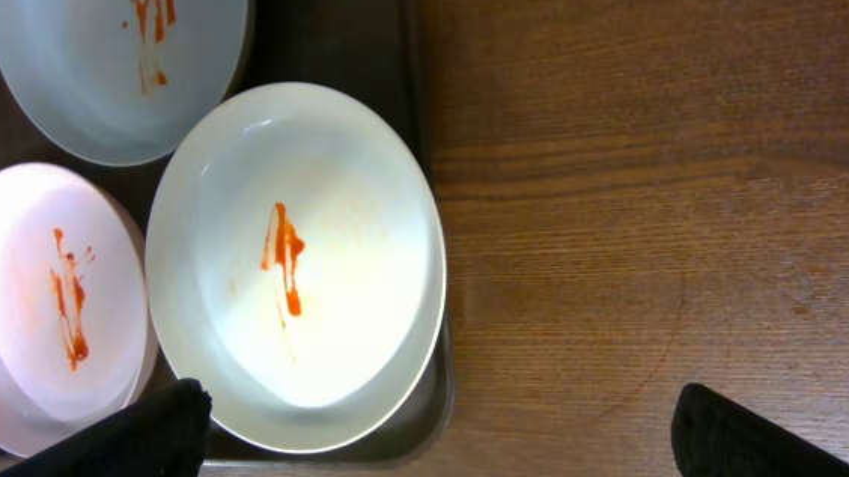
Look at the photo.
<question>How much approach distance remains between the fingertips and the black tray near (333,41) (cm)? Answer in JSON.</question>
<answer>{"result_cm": 22}</answer>
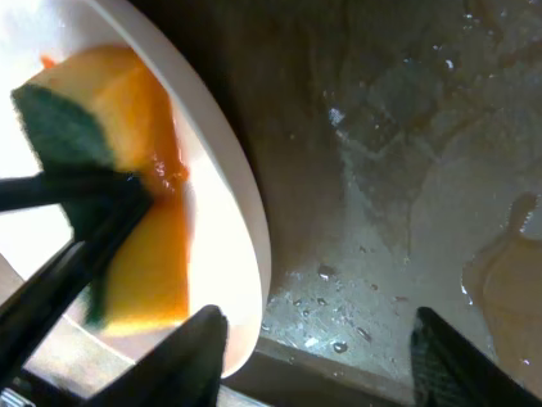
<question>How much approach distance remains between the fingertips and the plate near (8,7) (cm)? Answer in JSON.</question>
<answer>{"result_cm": 9}</answer>
